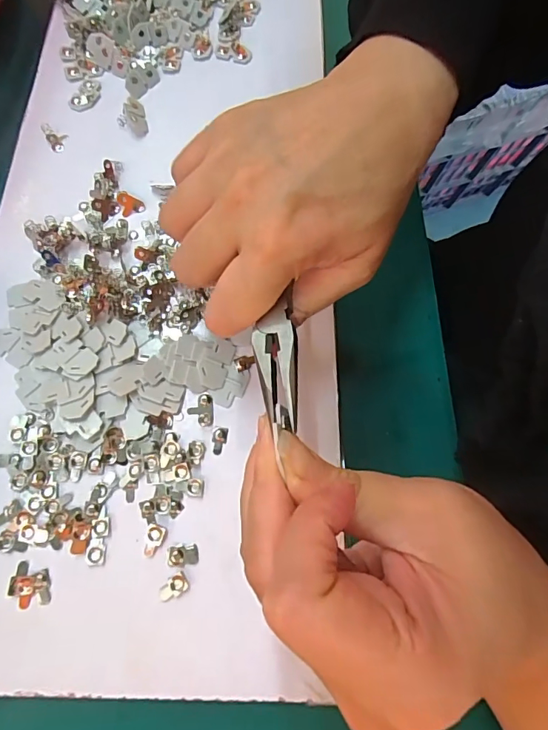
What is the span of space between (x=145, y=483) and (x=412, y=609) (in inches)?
5.48

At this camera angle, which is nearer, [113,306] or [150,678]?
[150,678]

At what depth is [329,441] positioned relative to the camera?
241mm

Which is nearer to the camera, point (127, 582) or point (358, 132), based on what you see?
point (358, 132)

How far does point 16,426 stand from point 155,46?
26.8 cm

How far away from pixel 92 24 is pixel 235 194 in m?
0.249

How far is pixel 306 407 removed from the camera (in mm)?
247

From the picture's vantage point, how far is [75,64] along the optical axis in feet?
0.926

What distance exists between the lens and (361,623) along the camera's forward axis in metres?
0.126

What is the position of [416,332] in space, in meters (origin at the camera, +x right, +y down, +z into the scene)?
(0.087, -0.023, 0.278)

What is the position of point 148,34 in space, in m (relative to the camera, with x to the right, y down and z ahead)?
(-0.090, -0.238, 0.284)

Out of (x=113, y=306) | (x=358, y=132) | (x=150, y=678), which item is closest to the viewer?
(x=358, y=132)

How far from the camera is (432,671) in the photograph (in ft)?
0.430

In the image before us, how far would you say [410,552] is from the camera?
154 millimetres

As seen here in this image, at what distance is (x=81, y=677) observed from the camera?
21.7 centimetres

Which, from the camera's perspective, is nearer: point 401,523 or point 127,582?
point 401,523

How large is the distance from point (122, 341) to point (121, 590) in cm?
11.6

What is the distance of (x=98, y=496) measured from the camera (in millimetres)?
231

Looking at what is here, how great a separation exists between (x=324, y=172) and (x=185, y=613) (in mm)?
202

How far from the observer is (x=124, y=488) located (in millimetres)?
233

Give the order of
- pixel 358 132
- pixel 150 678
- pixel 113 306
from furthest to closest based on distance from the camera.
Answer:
1. pixel 113 306
2. pixel 150 678
3. pixel 358 132

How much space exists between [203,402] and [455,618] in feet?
0.473

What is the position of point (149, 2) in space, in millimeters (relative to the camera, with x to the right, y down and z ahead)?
(-92, -272, 292)
